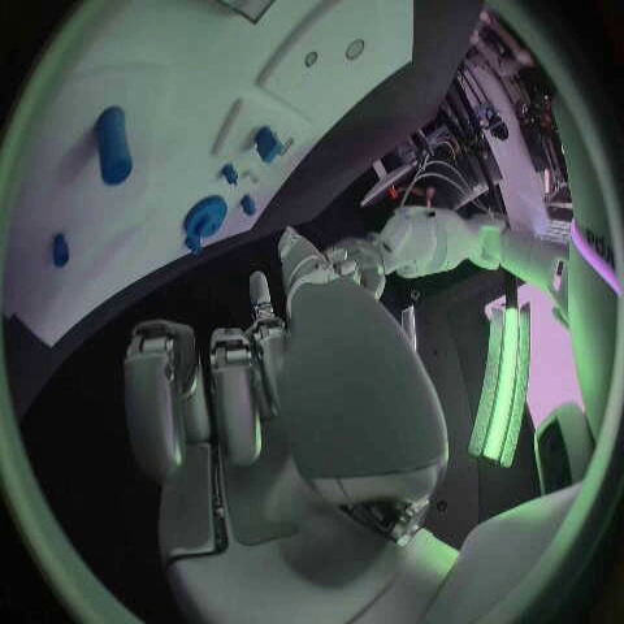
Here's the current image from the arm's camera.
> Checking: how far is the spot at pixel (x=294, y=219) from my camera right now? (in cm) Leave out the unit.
55.5
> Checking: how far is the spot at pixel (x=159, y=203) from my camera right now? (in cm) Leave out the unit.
12.0
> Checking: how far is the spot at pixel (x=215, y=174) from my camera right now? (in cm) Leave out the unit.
15.2
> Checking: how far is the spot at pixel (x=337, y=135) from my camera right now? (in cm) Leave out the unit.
23.5
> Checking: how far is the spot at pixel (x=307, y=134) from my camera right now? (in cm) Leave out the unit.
18.8
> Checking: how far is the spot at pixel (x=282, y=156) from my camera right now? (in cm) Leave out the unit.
20.2
